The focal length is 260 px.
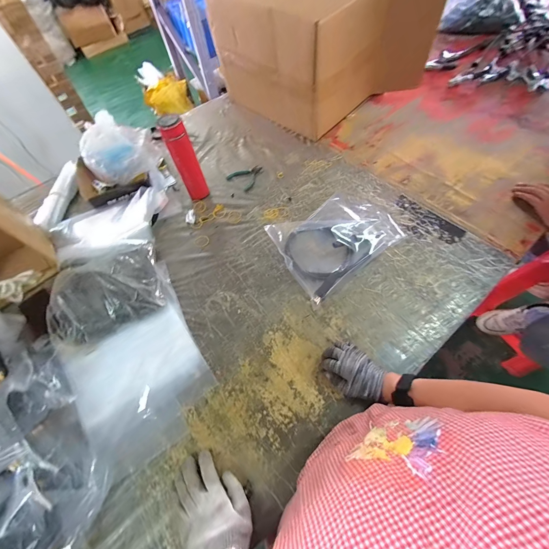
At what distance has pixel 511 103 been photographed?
0.981 metres

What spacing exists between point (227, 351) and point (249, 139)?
78.3 centimetres

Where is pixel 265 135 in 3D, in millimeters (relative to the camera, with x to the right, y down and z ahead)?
(-33, -517, 972)

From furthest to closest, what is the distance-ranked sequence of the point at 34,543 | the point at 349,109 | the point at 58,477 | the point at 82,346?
the point at 349,109
the point at 82,346
the point at 58,477
the point at 34,543

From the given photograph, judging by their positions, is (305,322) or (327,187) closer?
(305,322)

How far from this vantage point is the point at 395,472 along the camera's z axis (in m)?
0.218

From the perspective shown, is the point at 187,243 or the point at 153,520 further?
the point at 187,243

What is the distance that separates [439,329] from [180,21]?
8.551 feet

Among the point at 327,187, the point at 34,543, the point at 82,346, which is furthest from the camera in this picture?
the point at 327,187

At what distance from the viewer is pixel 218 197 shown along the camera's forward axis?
82.4 cm

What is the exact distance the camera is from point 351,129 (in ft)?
3.124

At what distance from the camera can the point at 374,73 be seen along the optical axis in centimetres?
98.6

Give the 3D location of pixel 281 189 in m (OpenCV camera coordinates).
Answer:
(0.021, -0.269, 0.824)

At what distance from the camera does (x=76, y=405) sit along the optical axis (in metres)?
0.533

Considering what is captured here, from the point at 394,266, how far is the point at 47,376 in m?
0.806

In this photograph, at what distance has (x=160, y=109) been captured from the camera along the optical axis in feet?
6.866

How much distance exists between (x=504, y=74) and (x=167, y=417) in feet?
5.819

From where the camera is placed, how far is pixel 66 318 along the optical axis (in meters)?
0.588

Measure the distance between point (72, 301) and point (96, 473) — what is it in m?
0.354

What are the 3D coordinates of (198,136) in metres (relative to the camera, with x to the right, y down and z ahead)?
(-0.290, -0.526, 0.991)

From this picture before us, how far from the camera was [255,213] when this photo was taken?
30.68 inches

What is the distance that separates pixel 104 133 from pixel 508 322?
5.139 ft

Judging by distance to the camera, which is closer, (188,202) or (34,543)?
(34,543)
